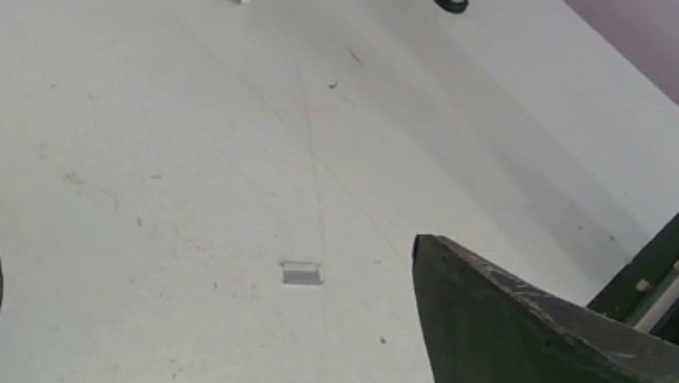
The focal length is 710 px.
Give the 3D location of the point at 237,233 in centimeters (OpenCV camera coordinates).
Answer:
(-6.9, 2.8, 46.7)

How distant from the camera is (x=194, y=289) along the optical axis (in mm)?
431

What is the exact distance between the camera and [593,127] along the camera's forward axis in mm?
709

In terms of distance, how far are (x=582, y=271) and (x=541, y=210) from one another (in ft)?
0.184

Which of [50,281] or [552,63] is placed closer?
[50,281]

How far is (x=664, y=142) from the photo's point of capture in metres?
0.744

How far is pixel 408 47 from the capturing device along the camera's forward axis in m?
0.659

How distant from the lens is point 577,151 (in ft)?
2.225

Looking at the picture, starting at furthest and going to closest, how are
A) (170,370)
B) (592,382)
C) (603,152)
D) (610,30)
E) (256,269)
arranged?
1. (610,30)
2. (603,152)
3. (256,269)
4. (170,370)
5. (592,382)

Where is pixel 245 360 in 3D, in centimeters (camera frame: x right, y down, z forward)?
(-5.7, 10.0, 42.2)

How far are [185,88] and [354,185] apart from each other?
0.144 meters

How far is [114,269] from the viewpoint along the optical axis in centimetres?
41.4

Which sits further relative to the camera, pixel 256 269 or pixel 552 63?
pixel 552 63

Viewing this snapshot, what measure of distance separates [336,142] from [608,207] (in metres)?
0.254

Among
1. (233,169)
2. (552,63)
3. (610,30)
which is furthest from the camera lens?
(610,30)

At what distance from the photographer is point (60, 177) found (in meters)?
0.428

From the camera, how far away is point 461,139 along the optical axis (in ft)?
2.027

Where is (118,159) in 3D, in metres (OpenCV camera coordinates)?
(-0.147, -0.021, 0.455)

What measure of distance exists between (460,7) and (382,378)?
406 mm

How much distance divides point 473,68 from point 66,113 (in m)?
0.381

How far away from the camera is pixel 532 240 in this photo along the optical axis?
1.926 ft

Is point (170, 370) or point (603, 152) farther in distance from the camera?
point (603, 152)

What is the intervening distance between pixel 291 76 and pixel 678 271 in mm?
361
